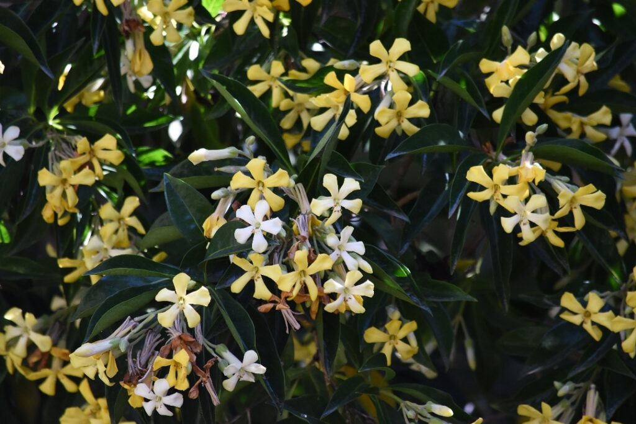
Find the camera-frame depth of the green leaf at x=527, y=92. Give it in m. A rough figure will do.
roughly 0.49m
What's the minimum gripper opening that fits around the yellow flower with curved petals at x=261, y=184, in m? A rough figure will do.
roughly 0.02m
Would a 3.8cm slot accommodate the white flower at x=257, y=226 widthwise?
yes
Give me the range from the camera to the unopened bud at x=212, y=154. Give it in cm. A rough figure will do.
roughly 47cm
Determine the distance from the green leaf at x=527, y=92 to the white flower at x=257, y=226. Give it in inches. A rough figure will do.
roughly 5in
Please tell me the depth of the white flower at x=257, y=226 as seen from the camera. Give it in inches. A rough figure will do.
roughly 17in
